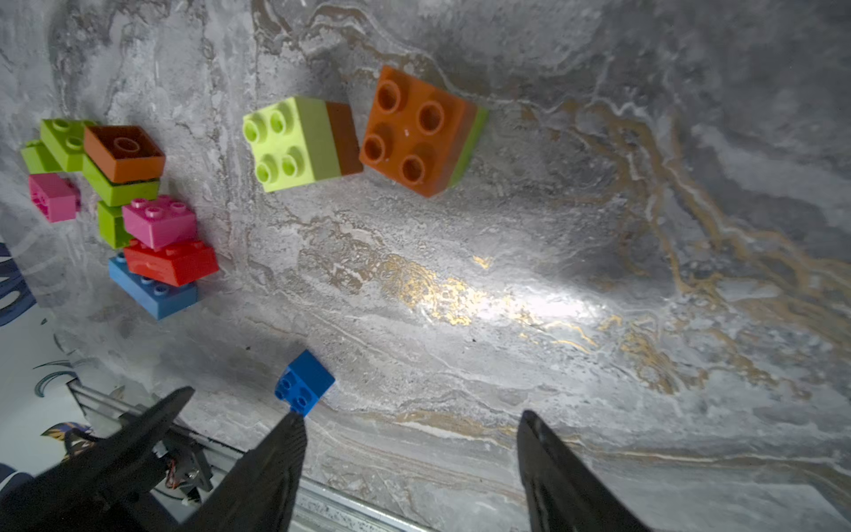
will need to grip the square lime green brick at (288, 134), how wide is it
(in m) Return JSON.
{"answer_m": 0.036}
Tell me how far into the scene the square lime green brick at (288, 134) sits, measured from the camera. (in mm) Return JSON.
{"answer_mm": 123}
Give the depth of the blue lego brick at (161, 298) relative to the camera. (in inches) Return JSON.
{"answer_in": 9.4}
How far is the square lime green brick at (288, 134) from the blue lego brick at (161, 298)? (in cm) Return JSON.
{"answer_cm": 20.4}
